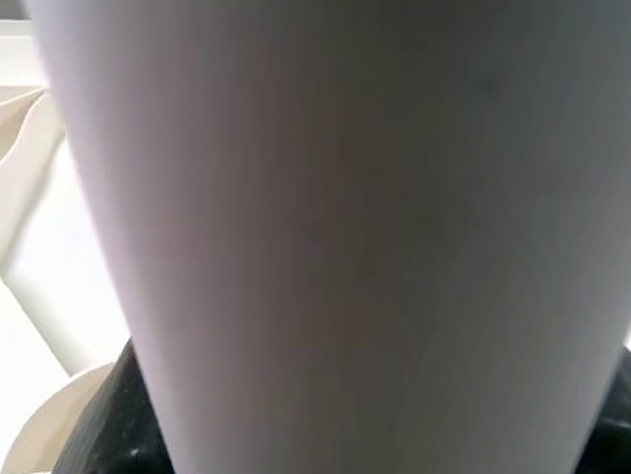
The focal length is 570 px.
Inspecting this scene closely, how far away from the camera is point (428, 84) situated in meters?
0.04

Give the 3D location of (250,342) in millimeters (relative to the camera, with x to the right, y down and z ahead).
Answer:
(-6, 9, 51)

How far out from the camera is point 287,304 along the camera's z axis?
0.157 feet

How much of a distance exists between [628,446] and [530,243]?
0.102 ft

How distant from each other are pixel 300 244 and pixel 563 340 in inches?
1.07

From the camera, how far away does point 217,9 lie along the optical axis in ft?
0.13

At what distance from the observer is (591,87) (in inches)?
1.65

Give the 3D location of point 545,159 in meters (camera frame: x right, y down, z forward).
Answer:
(0.017, -0.006, 0.044)

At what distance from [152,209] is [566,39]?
0.113 ft

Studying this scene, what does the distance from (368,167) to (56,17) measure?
28 mm

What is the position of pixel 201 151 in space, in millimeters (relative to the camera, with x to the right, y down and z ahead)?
(-9, -7, 44)

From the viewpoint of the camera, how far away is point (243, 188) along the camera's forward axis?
1.73 inches

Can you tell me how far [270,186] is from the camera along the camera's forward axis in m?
0.04

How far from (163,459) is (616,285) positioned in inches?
1.91

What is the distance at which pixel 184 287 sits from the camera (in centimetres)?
5.0

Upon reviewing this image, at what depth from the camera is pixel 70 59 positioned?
0.148ft

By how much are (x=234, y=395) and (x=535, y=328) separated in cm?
2.9

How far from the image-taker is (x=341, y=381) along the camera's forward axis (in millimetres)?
51
